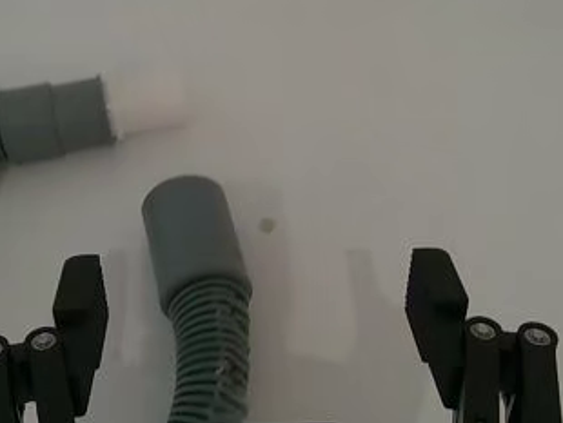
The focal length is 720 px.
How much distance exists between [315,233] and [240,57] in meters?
0.083

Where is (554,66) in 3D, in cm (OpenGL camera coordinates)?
(10.2, 5.5, -27.4)

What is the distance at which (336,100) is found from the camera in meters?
0.260

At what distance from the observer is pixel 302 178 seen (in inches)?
9.47

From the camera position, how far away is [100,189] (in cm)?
23.5

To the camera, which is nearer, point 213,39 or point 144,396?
point 144,396

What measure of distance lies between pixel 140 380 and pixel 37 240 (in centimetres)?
5.9

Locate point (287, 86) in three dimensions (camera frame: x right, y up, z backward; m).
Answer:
(0.002, 0.046, -0.263)

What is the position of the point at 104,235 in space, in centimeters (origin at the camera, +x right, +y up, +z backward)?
(-5.7, -0.8, -22.6)

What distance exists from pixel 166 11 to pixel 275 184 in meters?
0.097

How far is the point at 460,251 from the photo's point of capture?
0.227 metres

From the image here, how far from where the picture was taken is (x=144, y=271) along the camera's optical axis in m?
0.220

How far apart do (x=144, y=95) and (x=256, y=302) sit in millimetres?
85

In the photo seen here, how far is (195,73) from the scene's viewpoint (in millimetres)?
266

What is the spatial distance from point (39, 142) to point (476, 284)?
5.87 inches

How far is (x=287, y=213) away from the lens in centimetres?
23.3

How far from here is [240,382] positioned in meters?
0.187

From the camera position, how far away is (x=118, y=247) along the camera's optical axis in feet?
0.735

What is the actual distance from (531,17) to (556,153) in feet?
0.236
